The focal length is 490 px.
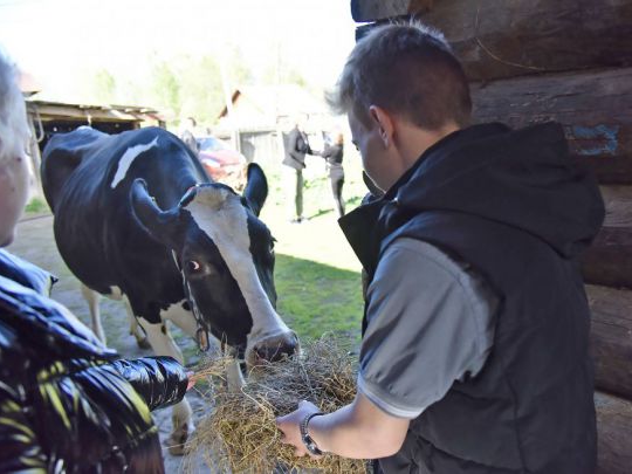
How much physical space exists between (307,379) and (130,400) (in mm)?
815

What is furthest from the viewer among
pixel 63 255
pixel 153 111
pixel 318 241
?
pixel 153 111

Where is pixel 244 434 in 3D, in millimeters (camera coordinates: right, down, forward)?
(-235, 647, 1625)

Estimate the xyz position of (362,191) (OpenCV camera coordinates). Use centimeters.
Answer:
(130, -128, 1386)

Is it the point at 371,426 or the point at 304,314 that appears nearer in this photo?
the point at 371,426

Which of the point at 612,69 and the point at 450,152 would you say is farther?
the point at 612,69

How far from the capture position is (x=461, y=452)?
1.07 metres

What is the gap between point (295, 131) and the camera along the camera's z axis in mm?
10107

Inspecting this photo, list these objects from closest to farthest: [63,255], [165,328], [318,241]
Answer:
1. [165,328]
2. [63,255]
3. [318,241]

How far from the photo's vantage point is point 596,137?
5.82ft

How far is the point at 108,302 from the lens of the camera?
275 inches

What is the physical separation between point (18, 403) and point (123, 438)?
25 centimetres

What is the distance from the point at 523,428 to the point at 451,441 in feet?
0.51

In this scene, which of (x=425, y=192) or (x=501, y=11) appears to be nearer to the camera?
(x=425, y=192)

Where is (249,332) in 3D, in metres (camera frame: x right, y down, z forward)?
(-0.35, 0.51, 2.64)

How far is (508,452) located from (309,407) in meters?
0.61

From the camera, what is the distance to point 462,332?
3.20 ft

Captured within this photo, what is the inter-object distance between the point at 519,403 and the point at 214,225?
7.07ft

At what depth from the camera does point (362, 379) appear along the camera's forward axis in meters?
1.05

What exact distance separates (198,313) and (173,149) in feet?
5.19

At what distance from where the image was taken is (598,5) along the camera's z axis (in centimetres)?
171

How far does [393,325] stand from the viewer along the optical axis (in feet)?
3.26

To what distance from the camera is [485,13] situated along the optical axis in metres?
2.03
